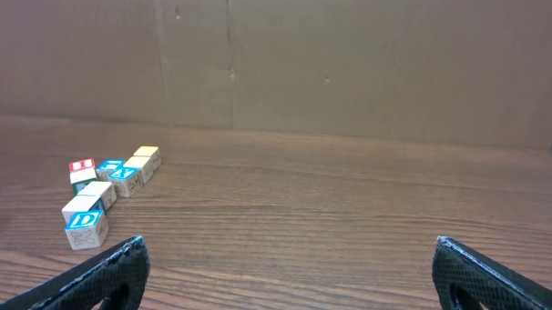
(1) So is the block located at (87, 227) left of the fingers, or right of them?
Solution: left
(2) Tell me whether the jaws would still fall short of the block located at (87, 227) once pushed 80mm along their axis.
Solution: yes
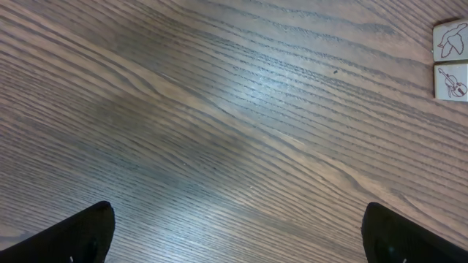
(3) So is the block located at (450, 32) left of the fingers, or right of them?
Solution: right
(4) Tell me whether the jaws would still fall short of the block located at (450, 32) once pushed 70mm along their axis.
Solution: yes
